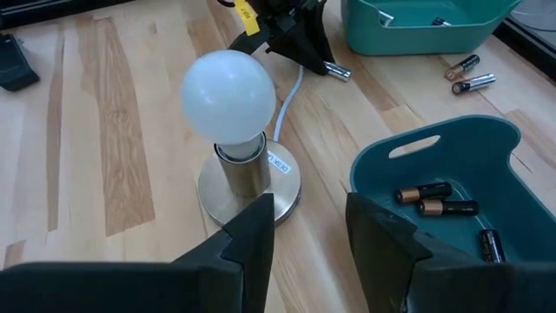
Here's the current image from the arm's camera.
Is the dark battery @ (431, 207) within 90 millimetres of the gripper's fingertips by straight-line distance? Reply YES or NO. NO
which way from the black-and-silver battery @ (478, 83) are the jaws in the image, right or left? left
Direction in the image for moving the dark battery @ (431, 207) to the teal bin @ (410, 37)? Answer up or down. up
